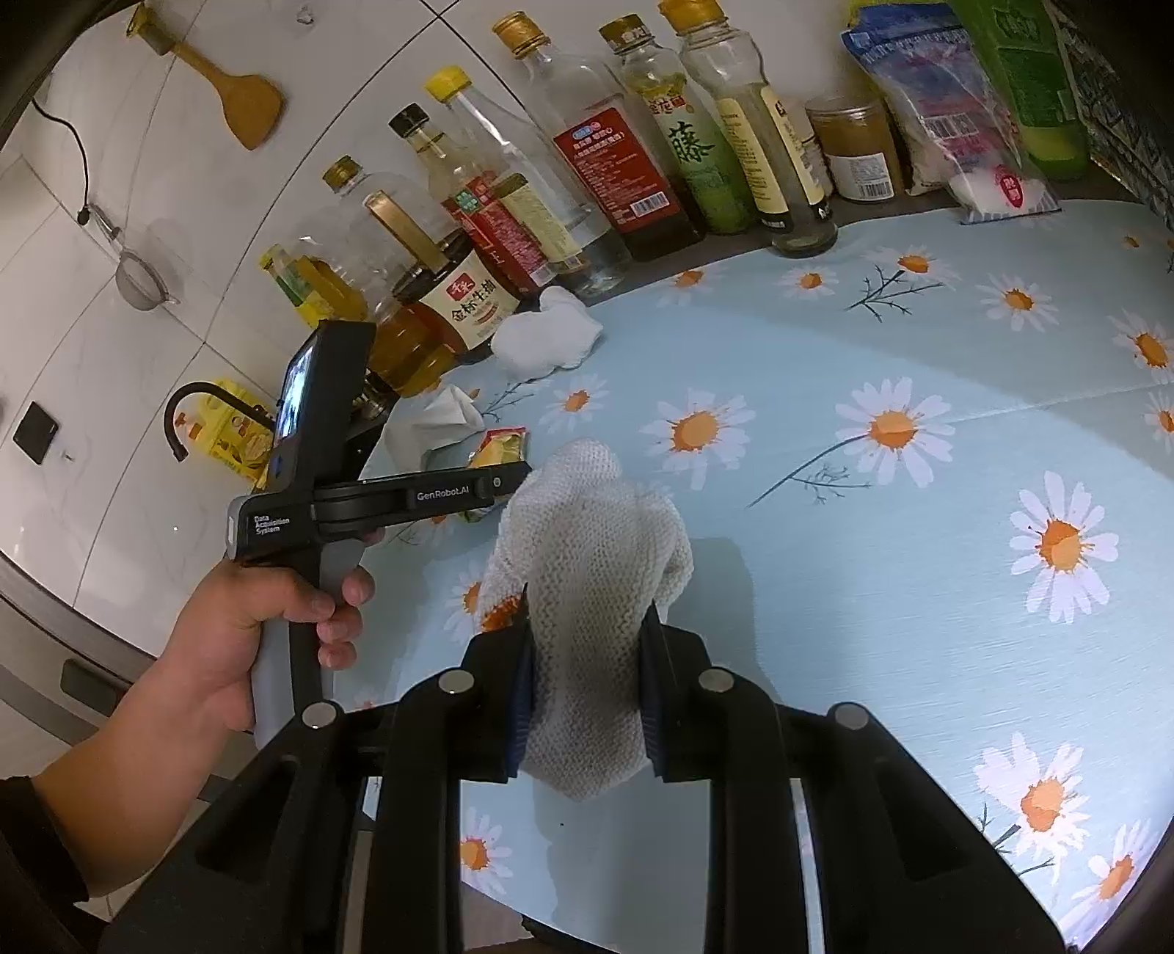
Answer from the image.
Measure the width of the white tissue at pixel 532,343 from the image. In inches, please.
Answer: 2.1 in.
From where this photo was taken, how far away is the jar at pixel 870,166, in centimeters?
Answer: 22.1 cm.
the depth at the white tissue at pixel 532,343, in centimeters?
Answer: 32.1 cm.
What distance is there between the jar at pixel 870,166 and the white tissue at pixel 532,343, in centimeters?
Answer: 30.5 cm.
